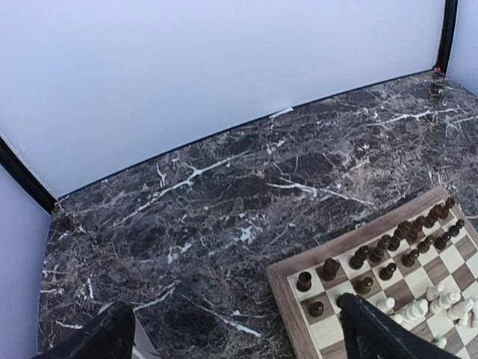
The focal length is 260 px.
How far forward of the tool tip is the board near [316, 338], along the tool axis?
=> 7.4 centimetres
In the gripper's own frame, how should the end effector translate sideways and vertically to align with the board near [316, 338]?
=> 8.4 centimetres right / 15.3 centimetres down
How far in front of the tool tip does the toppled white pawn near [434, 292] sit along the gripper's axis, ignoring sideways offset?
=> 7.8 centimetres
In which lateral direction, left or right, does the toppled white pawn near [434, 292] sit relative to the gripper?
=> right
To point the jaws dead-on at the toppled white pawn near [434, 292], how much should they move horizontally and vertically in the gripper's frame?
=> 22.5 centimetres right / 11.2 centimetres down
